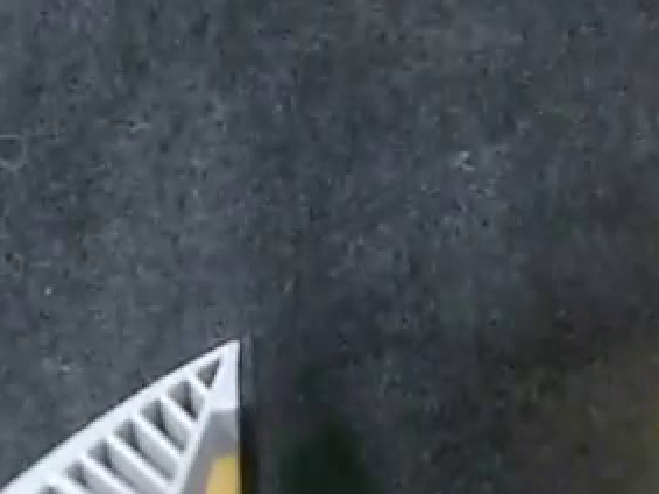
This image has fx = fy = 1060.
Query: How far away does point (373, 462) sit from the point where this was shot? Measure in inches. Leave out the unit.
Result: 5.4
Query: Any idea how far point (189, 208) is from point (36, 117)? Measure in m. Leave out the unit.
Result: 0.025
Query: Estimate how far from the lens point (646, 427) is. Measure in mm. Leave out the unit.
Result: 134
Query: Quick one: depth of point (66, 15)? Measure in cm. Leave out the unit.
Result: 14.4
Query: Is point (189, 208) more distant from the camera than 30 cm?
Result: no
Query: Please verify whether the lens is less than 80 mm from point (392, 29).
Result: no
